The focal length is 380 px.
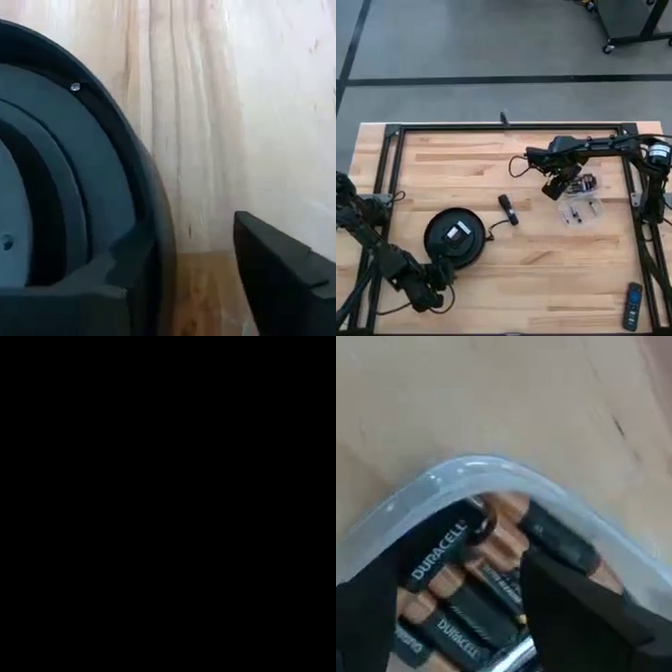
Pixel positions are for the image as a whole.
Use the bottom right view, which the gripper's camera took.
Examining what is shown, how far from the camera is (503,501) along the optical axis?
0.13 meters

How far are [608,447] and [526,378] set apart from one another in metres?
0.04

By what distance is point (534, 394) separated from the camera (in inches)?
4.88

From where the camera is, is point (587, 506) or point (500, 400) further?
point (587, 506)

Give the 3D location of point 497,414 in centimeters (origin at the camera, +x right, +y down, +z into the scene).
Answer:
(-0.3, -2.8, 12.2)

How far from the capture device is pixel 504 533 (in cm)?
12.8

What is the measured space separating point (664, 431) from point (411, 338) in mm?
96

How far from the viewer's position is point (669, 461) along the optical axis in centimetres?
15.7

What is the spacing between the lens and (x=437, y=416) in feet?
0.38

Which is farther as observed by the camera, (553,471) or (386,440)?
(553,471)

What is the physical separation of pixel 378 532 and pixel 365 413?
0.04 metres

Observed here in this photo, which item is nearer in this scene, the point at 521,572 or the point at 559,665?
the point at 559,665

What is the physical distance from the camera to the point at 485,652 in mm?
140

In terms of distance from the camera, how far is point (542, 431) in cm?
13.1

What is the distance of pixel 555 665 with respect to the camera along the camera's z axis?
0.09 metres

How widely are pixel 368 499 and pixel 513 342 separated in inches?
2.54

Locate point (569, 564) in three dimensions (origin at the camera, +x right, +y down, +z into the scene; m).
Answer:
(0.022, 0.021, 0.139)
